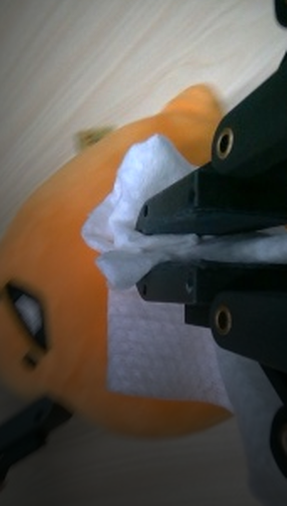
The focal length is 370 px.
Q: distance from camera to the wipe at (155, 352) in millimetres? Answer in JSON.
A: {"answer_mm": 101}
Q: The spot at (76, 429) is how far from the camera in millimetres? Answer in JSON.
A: {"answer_mm": 257}
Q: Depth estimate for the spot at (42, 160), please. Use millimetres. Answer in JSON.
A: {"answer_mm": 285}
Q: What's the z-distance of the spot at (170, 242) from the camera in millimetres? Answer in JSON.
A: {"answer_mm": 99}
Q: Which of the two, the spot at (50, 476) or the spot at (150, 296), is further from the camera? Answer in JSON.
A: {"answer": "spot at (50, 476)"}
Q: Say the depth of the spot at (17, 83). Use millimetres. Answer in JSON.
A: {"answer_mm": 306}
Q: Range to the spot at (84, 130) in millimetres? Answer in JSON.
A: {"answer_mm": 258}
